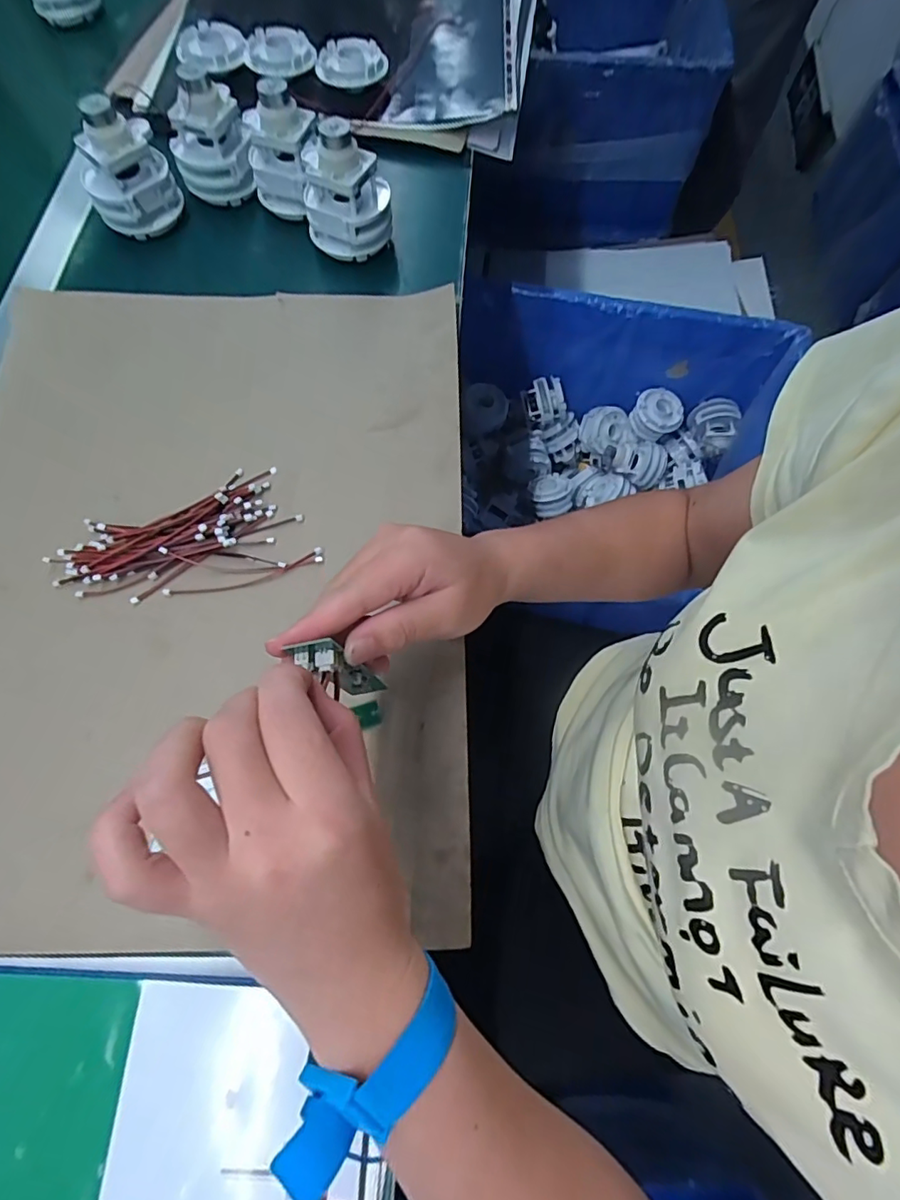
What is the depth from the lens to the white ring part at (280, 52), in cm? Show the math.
Edges: (244, 53), (317, 53)
Actual span across the line of sight ≈ 6.9 cm
Apparent span = 317 − 244 = 73 px
Focal length ≈ 530 px
Distance from the camera = focal length × actual span ÷ apparent span = 530 × 6.9 ÷ 73 = 50.1 cm
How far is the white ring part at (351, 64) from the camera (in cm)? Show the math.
Edges: (314, 66), (389, 66)
Actual span across the line of sight ≈ 6.9 cm
Apparent span = 389 − 314 = 75 px
Distance from the camera = focal length × actual span ÷ apparent span = 530 × 6.9 ÷ 75 = 48.8 cm
